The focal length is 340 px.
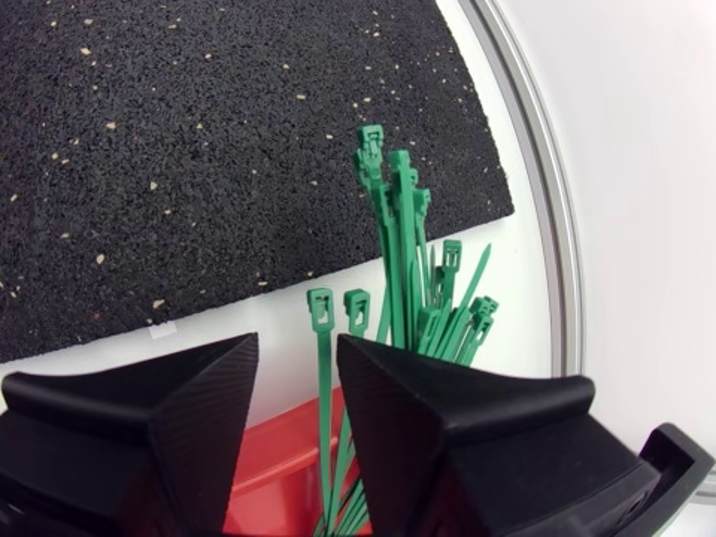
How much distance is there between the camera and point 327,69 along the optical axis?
0.664 ft

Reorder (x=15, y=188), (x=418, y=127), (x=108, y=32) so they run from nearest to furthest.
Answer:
(x=15, y=188) → (x=108, y=32) → (x=418, y=127)

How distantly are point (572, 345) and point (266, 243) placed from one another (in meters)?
0.393

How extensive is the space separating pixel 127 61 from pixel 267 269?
150 mm

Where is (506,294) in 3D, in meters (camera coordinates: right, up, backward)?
(0.150, -0.027, -0.319)

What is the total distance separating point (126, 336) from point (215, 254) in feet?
0.221

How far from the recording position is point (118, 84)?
132 millimetres

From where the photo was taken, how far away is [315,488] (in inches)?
7.86

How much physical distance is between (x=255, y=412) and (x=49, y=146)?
0.193 metres

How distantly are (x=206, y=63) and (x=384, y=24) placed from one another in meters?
0.161

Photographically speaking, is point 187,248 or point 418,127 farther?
point 418,127

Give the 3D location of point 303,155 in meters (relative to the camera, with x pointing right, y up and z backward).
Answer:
(-0.031, 0.067, -0.192)

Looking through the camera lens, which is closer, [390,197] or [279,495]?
[390,197]

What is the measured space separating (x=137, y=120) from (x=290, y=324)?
0.147 meters

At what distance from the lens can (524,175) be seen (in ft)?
1.154

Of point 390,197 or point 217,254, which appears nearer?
point 390,197

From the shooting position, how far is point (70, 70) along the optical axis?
4.48 inches

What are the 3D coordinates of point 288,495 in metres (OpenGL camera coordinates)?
(-0.040, -0.156, -0.190)

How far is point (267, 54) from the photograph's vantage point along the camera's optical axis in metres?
0.180

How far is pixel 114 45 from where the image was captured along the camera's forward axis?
127 millimetres

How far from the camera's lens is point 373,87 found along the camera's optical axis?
0.222m

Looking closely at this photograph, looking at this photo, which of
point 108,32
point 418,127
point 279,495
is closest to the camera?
point 108,32

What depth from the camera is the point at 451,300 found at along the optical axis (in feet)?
0.470
